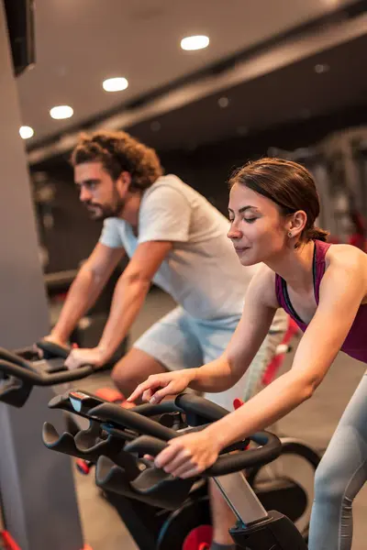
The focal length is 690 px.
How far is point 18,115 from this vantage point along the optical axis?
8.89ft

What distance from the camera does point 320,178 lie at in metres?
10.6

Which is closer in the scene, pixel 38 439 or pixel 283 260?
pixel 283 260

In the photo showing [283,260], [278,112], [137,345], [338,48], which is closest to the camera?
[283,260]

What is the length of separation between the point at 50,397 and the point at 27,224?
0.69 meters

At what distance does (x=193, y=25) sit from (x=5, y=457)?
13.4ft

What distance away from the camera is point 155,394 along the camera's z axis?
1.48 m

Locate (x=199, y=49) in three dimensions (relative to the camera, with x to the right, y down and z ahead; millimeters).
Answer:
(154, -2175, 6613)

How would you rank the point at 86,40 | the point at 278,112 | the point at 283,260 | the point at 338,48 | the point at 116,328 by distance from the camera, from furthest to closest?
the point at 278,112
the point at 338,48
the point at 86,40
the point at 116,328
the point at 283,260

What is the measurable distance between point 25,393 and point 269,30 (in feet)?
17.0

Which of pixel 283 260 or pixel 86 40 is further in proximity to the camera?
pixel 86 40

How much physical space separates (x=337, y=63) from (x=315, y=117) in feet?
11.1

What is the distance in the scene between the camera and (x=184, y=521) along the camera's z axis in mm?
2473

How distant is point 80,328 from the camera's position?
17.5 ft

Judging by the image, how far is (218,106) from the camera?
9523mm

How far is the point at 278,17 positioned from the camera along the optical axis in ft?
19.4

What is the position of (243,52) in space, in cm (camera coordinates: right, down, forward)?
(63, -235, 725)

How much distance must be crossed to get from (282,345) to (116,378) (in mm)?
758

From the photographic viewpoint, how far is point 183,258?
2479 millimetres

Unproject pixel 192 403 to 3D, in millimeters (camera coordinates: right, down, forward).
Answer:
(18, 263, 1404)

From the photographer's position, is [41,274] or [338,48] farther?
[338,48]

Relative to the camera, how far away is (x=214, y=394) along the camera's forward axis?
2373 mm

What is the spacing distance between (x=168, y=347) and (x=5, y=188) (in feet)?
2.87
